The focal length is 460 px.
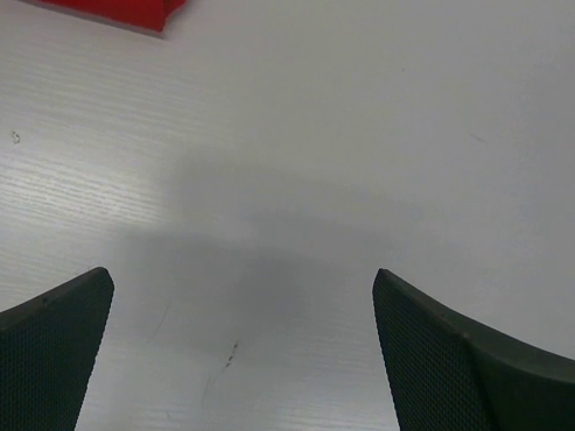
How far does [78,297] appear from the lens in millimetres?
118

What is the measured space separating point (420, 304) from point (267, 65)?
0.240 m

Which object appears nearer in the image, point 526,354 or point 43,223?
point 526,354

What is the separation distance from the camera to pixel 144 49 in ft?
0.962

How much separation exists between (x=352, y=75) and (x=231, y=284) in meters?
0.169

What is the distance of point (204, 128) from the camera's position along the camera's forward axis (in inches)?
11.94

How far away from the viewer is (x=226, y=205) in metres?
0.308

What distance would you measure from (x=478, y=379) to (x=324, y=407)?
270 mm

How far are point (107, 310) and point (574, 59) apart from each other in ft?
1.283

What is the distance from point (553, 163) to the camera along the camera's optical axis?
1.204 feet

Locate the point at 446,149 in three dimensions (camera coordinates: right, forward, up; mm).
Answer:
(116, 345, 48)

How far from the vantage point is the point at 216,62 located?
0.999 feet

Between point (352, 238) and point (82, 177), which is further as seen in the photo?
point (352, 238)

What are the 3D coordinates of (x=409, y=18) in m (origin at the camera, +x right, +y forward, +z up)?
(0.088, 0.337, 0.142)

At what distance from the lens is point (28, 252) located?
27.8 centimetres

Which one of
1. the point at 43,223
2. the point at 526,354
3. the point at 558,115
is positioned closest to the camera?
the point at 526,354

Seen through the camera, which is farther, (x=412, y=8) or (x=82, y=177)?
(x=412, y=8)

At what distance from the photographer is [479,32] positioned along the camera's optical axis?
1.149ft

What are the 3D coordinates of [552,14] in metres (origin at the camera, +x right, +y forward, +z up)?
(0.202, 0.365, 0.154)

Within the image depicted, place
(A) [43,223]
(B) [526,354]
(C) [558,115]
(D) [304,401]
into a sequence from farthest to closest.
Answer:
(C) [558,115] → (D) [304,401] → (A) [43,223] → (B) [526,354]

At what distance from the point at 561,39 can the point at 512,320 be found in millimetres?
221

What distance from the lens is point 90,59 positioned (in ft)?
0.936

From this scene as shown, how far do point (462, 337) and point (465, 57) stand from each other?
30.8 cm
